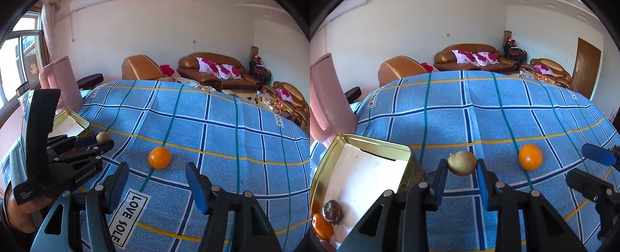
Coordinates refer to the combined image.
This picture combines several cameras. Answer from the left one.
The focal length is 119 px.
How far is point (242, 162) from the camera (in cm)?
18.1
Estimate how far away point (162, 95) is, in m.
0.310
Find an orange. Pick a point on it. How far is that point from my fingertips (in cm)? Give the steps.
Where the fingertips would meet: pixel (157, 166), depth ≈ 12.9 cm
Orange: pixel (160, 157), depth ≈ 18.6 cm
Forward = object depth − fingertip depth = 18.6 − 12.9 = 5.7 cm
Right of the fingertips ≈ 0.5 cm
Down from the fingertips ≈ 0.2 cm
Distance = √(forward² + right² + down²) = √(5.7² + 0.5² + 0.2²) = 5.7 cm
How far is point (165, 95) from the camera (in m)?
0.307
